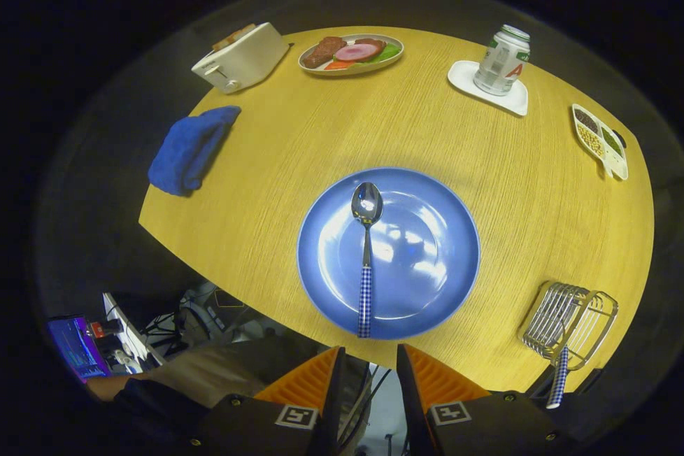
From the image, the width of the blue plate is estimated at twenty centimetres.
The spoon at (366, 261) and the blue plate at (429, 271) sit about seven centimetres from each other.
